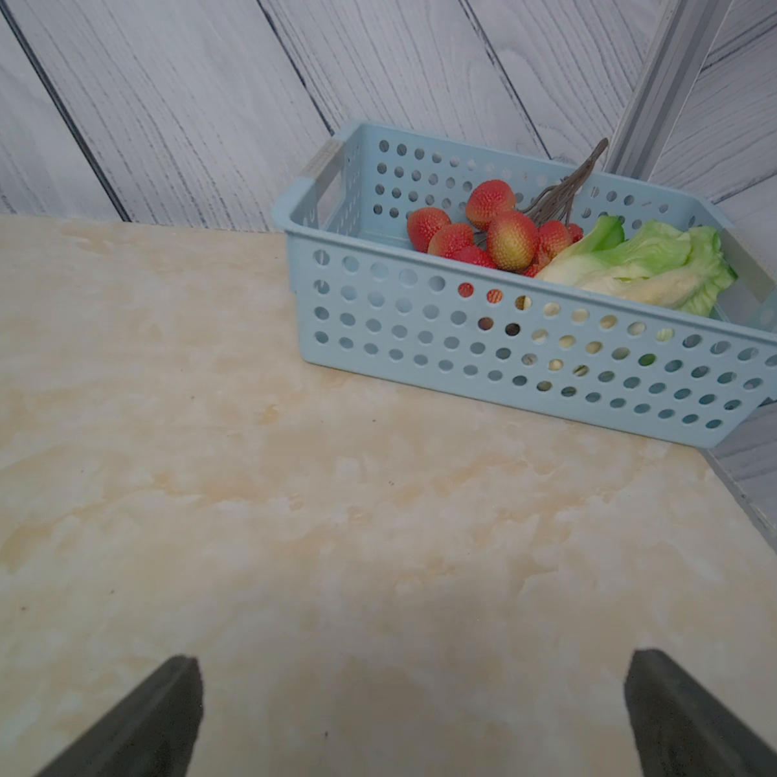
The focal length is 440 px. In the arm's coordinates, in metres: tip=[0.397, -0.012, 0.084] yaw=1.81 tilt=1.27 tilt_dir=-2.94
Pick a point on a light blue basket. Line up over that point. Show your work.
Light blue basket: pixel (531, 351)
Where the gripper would land: (377, 736)
Error right in the image ≈ 0.069 m
Error up in the image ≈ 0.154 m
Image right, in the arm's axes = (cos(yaw), sin(yaw)) = (cos(1.81), sin(1.81)) = (-0.237, 0.972)
Image up, in the arm's axes = (-sin(yaw), cos(yaw)) = (-0.972, -0.237)
Move = error right × image right + error up × image up = 0.069 × (-0.237, 0.972) + 0.154 × (-0.972, -0.237) = (-0.166, 0.031) m
Goal = tip + move = (0.397, -0.012) + (-0.166, 0.031) = (0.231, 0.019) m
Distance to move = √((-0.166)² + 0.031²) = 0.169 m
Lined up to begin with (within 0.02 m)? 0.169 ≥ 0.02, so no
